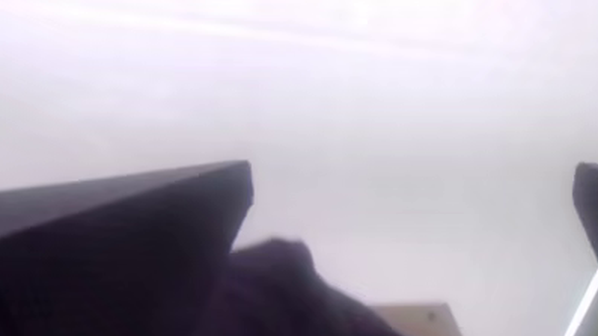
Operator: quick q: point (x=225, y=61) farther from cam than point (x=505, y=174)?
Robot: Nope.
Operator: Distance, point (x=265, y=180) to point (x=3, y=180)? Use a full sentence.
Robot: The distance from point (x=265, y=180) to point (x=3, y=180) is 31.2 cm.
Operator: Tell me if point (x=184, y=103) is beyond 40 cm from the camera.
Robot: Yep.
